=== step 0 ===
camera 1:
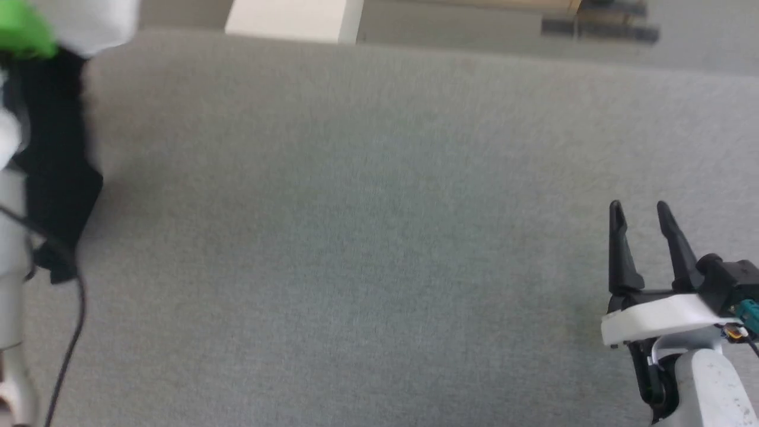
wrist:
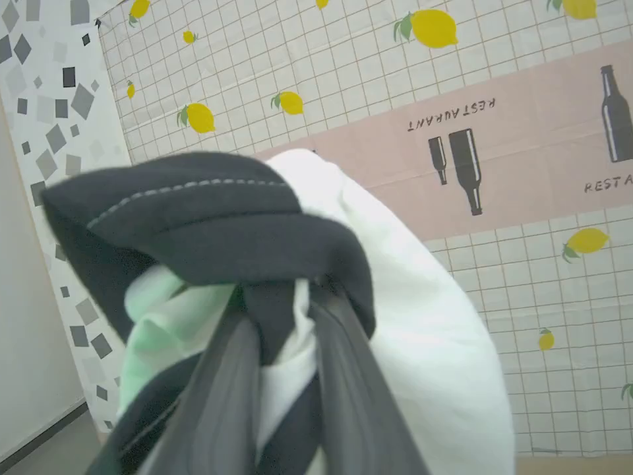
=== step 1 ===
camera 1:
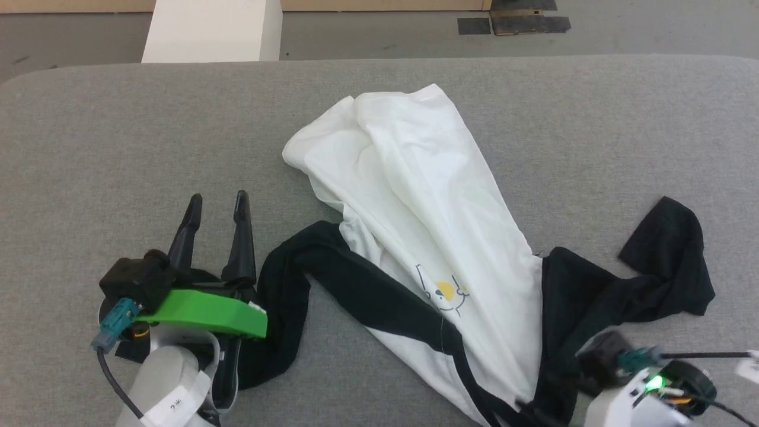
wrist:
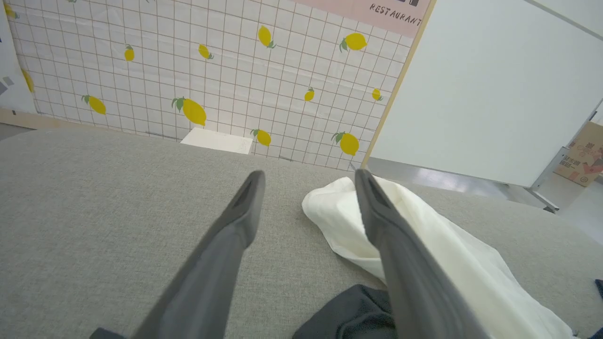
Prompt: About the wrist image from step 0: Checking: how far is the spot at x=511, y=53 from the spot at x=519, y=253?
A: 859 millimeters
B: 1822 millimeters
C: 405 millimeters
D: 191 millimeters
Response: C

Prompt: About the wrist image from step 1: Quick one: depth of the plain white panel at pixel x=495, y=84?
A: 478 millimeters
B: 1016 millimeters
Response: B

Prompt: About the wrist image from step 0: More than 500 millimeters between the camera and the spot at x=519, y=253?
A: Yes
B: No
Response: A

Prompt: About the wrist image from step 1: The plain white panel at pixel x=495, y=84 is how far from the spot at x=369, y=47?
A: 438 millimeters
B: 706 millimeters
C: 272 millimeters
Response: B

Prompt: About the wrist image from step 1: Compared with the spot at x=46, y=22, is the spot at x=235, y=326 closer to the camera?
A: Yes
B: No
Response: A

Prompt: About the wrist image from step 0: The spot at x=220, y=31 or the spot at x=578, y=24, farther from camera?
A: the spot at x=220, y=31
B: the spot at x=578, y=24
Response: A

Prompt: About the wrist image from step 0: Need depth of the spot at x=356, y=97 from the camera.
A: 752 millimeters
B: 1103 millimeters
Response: A

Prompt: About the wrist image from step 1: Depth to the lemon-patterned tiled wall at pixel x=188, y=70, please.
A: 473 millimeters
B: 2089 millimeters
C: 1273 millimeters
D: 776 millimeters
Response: D

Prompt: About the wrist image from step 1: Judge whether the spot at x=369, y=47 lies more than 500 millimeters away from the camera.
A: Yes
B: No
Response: A

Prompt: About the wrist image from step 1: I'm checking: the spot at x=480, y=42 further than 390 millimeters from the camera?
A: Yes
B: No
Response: A

